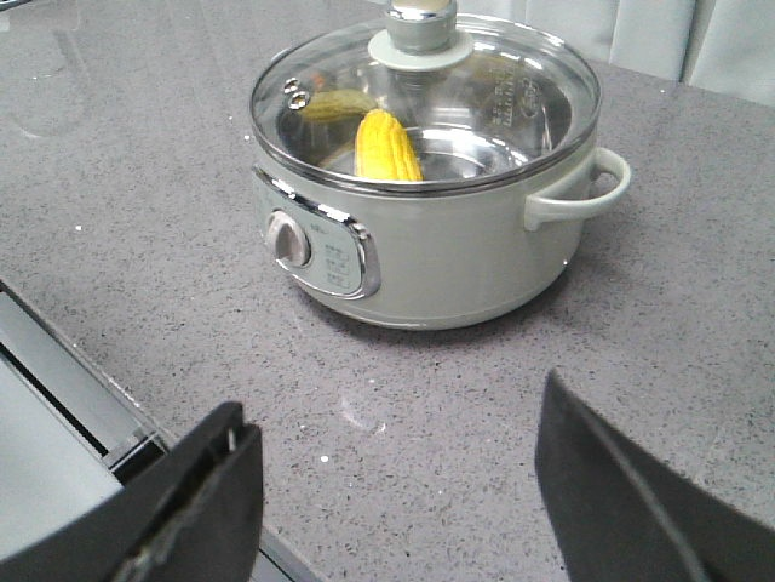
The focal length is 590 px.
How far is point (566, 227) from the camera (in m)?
0.389
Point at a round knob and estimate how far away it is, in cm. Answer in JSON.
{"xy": [286, 237], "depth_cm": 38.2}
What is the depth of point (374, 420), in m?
0.387
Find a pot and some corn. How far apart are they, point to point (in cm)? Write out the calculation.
Pot: pixel (506, 69), depth ≈ 47.1 cm
Corn: pixel (385, 157), depth ≈ 43.8 cm
Difference across the image ≈ 12.1 cm
Depth difference = 47.1 − 43.8 = 3.3 cm
Straight-line distance = √(difference across the image² + depth difference²) = √(12.1² + 3.3²) = 12.5 cm
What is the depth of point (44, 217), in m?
0.564
